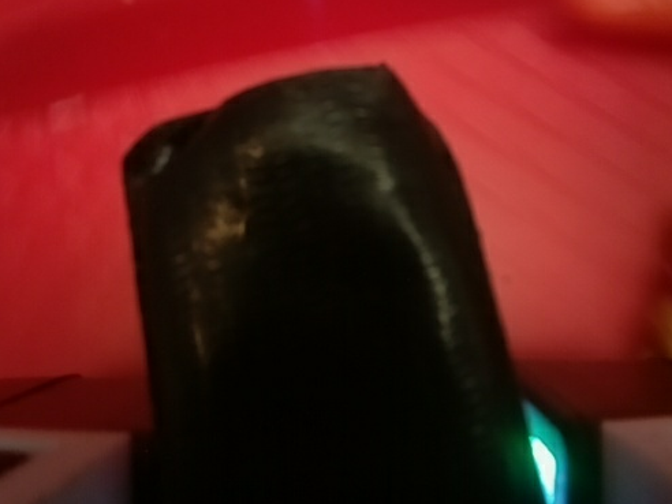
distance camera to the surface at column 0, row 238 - 0.088 m
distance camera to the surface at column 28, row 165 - 0.089 m
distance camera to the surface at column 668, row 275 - 0.088 m
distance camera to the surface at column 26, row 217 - 0.089 m
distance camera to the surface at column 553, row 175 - 0.090 m
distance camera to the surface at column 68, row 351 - 0.086 m
